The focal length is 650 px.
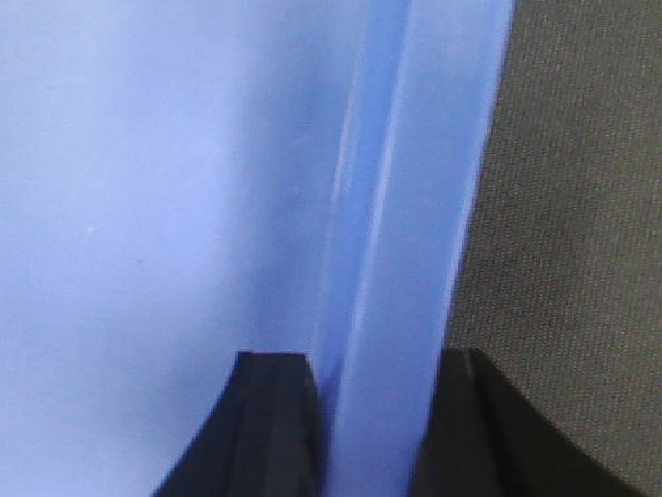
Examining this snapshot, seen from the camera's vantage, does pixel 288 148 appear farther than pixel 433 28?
Yes

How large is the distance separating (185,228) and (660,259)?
7.16 inches

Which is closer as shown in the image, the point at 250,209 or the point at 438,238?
the point at 438,238

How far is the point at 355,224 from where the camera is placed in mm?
126

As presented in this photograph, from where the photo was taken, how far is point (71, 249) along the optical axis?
0.518ft

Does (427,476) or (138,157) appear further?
(138,157)

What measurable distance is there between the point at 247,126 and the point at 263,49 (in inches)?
0.74

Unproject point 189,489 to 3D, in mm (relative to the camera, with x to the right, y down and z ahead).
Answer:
(-16, 28, 77)

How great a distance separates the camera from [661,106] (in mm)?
233

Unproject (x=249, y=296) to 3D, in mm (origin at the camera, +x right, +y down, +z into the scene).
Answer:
(-20, 12, 162)

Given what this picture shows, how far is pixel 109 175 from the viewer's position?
155 mm

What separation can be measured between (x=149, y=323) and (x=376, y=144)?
0.289ft

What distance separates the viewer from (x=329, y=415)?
97 millimetres

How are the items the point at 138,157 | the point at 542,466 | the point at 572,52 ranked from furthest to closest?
1. the point at 572,52
2. the point at 138,157
3. the point at 542,466

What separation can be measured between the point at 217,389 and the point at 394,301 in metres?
0.09

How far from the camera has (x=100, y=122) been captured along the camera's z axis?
153 millimetres

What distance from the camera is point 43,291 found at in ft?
0.52

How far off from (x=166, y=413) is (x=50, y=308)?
0.125 ft

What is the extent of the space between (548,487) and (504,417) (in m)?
0.02

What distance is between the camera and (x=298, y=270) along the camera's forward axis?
16.1 cm

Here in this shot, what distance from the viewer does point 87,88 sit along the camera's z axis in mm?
151

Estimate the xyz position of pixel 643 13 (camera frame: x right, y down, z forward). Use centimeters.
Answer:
(11.5, -8.6, 23.2)

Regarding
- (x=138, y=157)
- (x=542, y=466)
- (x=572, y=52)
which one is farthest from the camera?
(x=572, y=52)
